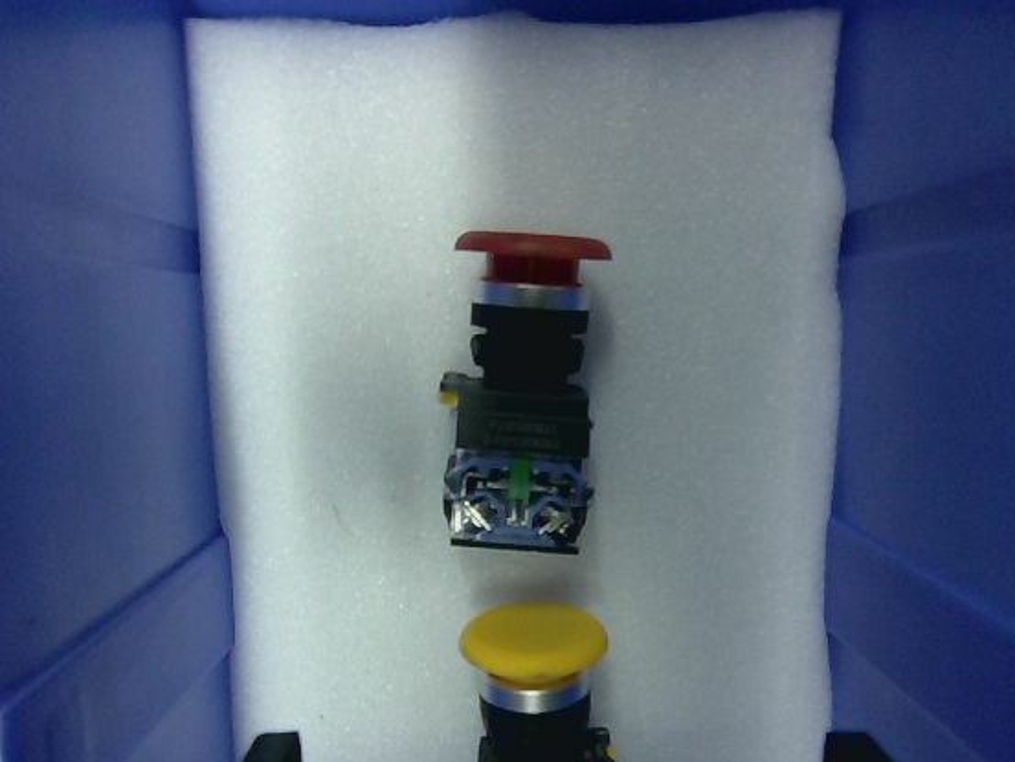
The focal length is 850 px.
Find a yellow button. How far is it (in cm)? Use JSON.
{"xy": [529, 643], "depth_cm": 21.9}
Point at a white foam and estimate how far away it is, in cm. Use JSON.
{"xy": [358, 145], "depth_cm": 22.4}
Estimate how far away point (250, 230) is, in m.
0.226
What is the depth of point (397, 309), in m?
0.230
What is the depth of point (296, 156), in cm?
22.4
